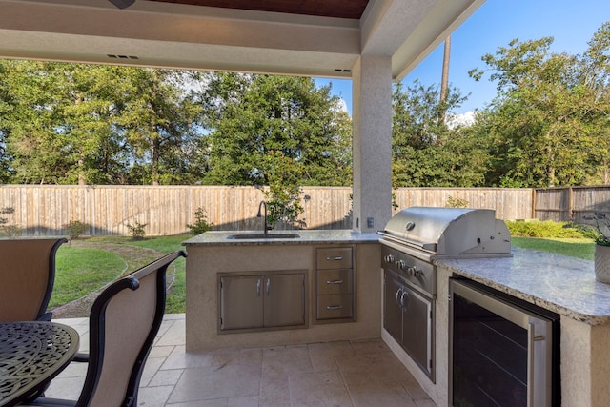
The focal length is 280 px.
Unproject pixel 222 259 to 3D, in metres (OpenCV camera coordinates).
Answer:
(-0.68, 0.47, 2.33)

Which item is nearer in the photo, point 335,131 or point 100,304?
point 100,304

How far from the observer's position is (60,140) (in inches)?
275

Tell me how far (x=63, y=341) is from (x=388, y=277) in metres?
2.00

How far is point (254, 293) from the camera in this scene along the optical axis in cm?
233

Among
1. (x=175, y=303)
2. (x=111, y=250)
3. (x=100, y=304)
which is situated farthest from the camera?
(x=111, y=250)

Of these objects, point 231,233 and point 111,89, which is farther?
point 111,89

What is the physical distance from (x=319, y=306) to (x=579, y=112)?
95.1 inches

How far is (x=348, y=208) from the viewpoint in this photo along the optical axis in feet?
19.4

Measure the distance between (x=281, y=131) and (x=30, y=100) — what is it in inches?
240

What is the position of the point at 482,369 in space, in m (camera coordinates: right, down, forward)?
(0.80, 0.74, 1.26)

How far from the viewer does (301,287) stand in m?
2.38

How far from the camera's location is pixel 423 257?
5.46 ft

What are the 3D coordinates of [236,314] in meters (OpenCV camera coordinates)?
(-0.56, 0.91, 2.31)

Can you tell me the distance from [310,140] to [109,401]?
7.80 meters

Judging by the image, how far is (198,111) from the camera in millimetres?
8422

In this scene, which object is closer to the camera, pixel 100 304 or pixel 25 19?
pixel 100 304

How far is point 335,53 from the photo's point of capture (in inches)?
109

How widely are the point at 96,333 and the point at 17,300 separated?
1.50 metres

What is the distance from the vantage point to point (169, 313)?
316 centimetres

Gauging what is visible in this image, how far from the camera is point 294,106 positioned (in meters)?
8.62

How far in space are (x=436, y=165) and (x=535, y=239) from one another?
618cm

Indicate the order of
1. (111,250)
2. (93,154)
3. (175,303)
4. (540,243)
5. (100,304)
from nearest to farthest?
(100,304), (540,243), (175,303), (111,250), (93,154)
